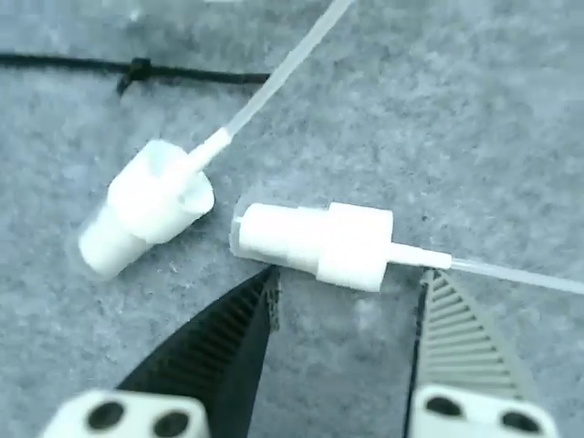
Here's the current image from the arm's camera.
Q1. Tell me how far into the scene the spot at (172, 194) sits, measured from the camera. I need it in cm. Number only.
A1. 10.2

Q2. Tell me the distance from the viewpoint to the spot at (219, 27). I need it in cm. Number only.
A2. 10.4

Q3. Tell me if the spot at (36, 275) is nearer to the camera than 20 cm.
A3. Yes.

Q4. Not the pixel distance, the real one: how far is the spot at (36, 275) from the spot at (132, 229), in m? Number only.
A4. 0.055

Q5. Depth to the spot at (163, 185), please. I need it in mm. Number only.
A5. 102

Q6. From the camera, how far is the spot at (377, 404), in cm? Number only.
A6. 14.3

